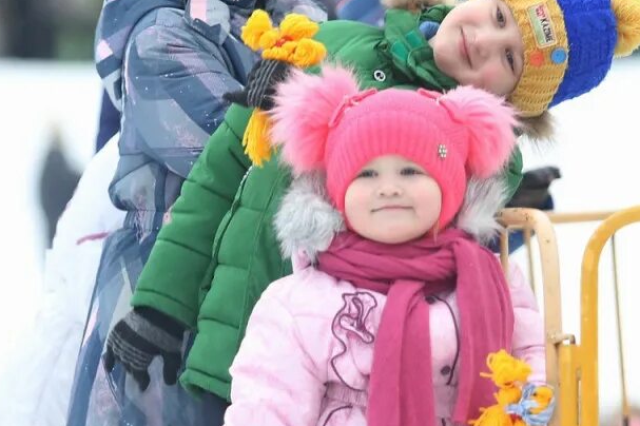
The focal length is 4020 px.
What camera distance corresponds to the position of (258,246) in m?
6.07

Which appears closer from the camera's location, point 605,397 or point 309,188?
point 309,188

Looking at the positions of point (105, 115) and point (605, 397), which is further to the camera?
point (605, 397)

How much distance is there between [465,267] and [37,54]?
26408 mm

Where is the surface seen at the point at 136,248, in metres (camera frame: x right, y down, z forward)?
(-0.30, 0.06, 6.59)

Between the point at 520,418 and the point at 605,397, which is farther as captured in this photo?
the point at 605,397

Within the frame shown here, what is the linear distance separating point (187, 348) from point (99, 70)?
2.15 ft

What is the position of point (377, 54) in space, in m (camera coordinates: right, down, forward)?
(0.09, -0.25, 6.31)

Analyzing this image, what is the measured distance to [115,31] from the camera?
6674 mm

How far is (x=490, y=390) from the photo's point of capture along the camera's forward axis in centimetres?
570

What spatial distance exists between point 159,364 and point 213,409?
39 cm

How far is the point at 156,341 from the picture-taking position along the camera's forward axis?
616 cm

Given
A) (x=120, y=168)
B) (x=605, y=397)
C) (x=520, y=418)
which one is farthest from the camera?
(x=605, y=397)

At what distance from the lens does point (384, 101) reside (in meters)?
5.91

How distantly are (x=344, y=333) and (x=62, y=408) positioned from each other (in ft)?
4.58

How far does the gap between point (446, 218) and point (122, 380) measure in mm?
822

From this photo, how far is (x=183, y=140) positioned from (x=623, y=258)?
44.9ft

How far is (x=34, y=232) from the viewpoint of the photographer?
915 inches

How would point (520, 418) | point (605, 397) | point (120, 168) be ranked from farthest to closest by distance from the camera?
1. point (605, 397)
2. point (120, 168)
3. point (520, 418)

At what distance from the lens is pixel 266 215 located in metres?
6.06

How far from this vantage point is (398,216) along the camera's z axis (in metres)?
5.79

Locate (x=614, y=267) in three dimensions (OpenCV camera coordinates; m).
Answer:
(0.54, 0.10, 7.38)

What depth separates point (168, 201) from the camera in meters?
6.60
